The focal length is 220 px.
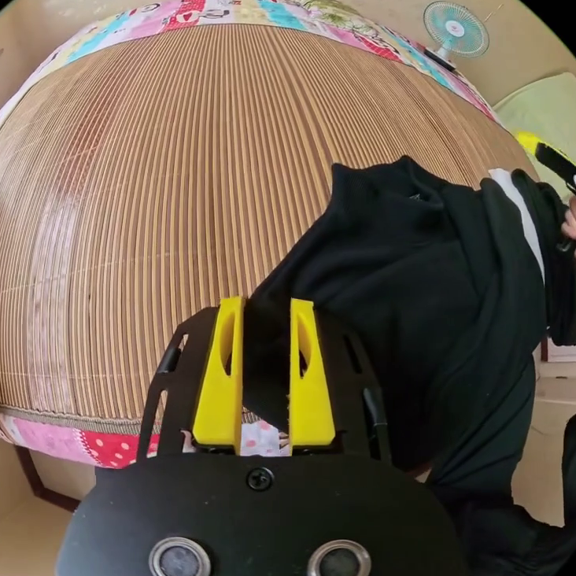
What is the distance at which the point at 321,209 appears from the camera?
215mm

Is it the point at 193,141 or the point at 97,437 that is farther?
the point at 193,141

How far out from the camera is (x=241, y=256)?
0.610 ft

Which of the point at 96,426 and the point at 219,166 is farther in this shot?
the point at 219,166

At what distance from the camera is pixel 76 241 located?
0.16 meters

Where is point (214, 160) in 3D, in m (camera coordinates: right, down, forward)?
(-0.074, -0.134, 0.205)

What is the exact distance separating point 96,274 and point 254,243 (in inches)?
5.94

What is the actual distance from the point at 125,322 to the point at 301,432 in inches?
6.62

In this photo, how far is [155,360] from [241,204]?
0.512ft

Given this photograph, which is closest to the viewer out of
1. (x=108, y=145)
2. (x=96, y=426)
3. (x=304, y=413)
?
(x=304, y=413)

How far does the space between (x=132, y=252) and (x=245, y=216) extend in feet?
0.35

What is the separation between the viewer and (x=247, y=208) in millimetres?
200

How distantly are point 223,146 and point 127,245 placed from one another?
145 millimetres

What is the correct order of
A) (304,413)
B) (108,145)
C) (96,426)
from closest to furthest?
(304,413)
(96,426)
(108,145)

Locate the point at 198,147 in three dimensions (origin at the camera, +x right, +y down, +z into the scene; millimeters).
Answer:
(-94, -156, 206)

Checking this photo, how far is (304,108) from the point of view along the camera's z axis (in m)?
0.26

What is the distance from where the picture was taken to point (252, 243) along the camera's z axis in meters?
0.19

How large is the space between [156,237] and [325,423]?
19.3 centimetres

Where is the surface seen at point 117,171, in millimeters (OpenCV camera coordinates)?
(-183, -134, 182)

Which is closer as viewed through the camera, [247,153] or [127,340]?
[127,340]

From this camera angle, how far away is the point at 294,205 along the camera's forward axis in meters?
0.21

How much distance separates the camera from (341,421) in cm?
6.4

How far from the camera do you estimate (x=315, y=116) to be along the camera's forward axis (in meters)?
0.26
